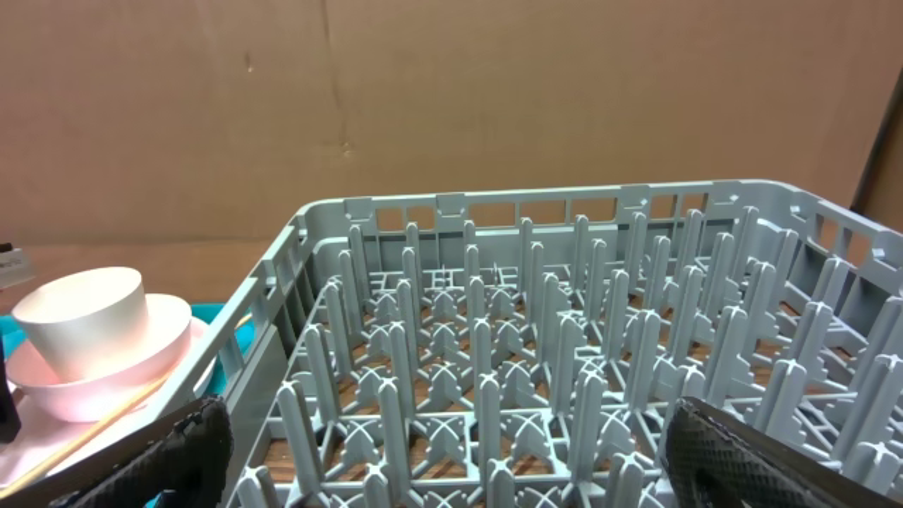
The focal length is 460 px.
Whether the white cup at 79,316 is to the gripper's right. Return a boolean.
False
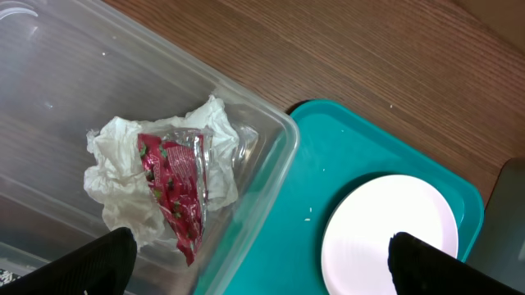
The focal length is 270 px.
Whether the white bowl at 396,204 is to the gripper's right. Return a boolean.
True
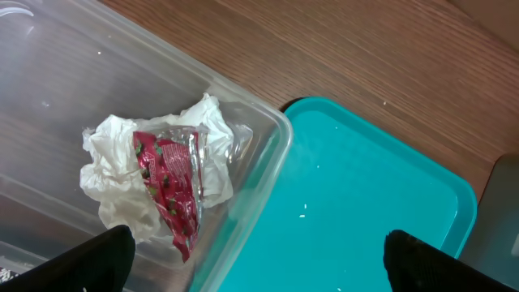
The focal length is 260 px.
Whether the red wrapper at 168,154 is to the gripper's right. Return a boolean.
False
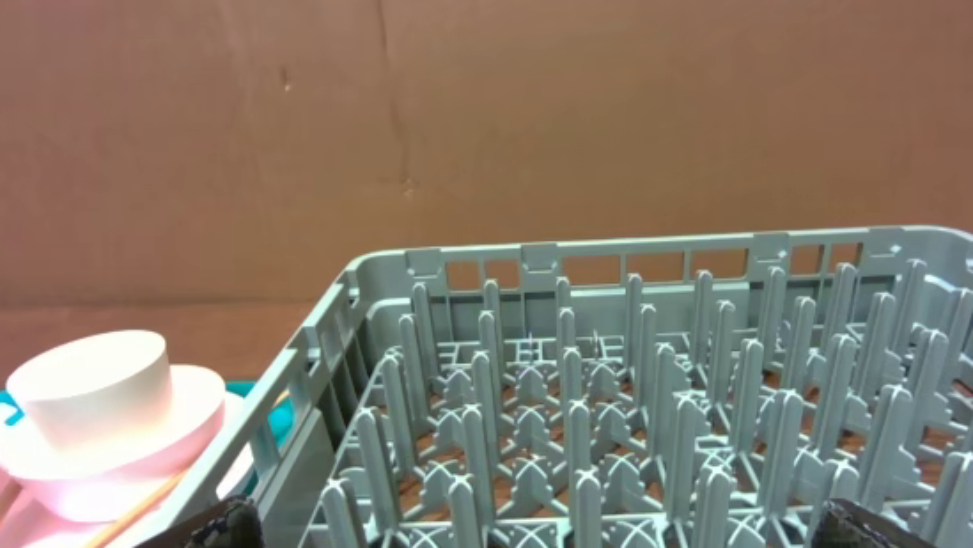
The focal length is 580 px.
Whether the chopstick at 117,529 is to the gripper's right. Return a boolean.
False
